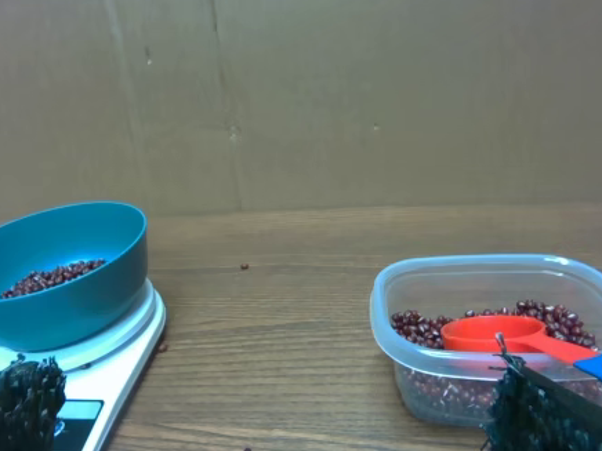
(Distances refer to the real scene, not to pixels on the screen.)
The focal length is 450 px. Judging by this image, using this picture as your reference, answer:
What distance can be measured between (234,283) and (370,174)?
0.807ft

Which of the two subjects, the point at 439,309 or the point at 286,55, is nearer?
the point at 439,309

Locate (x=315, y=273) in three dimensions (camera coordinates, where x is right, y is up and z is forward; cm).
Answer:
(1.5, -5.2, 48.3)

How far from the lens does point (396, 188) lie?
0.610m

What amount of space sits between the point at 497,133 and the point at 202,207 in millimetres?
411

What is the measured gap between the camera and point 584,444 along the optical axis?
7.3 cm

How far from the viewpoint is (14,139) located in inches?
25.49

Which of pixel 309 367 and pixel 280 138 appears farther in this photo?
pixel 280 138

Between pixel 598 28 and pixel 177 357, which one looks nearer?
pixel 177 357

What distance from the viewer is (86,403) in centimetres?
31.1

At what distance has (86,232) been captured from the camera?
0.444 meters

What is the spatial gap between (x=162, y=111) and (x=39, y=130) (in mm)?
197

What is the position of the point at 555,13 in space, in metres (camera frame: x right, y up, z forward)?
(0.282, 0.236, 0.504)

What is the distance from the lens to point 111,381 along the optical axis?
328 millimetres

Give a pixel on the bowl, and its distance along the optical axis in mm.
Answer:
[44,275], 416 mm

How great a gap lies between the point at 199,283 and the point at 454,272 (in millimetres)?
268

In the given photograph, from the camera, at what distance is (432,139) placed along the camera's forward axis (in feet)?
1.896

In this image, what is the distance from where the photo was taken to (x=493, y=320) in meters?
0.302
